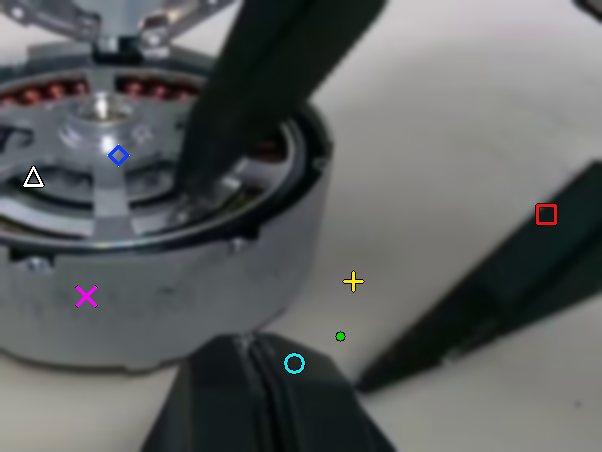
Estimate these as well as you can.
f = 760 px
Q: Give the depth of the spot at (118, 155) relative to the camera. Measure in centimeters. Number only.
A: 15.2
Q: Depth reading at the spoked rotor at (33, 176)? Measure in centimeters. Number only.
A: 14.8
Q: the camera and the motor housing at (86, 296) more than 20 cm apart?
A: no
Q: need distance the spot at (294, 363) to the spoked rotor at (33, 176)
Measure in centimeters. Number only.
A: 8.9
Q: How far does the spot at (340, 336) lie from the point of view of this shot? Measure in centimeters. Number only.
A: 15.3
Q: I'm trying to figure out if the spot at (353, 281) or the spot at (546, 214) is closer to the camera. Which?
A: spot at (546, 214)
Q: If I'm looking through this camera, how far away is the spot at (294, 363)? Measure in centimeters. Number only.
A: 8.2
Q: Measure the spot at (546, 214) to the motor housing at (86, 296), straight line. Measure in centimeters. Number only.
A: 7.6
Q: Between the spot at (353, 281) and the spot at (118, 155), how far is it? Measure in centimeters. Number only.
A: 5.8
